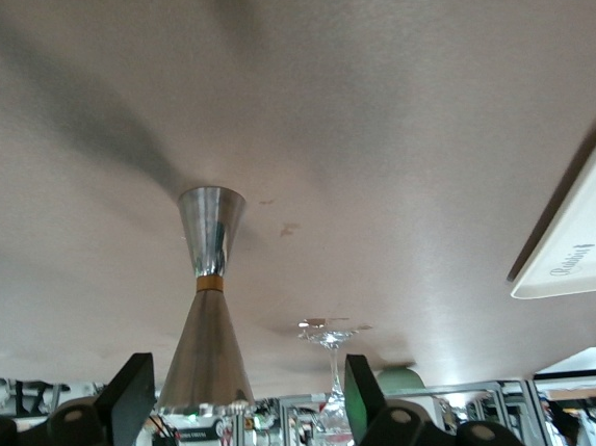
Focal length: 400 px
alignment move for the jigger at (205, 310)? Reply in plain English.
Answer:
The alignment correction needed for the jigger at (205, 310) in the end effector's frame is 0.024 m to the left and 0.020 m up.
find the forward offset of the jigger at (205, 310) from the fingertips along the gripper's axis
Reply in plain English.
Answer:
Projected onto the approach axis, the distance from the fingertips to the jigger at (205, 310) comes to 0.039 m.
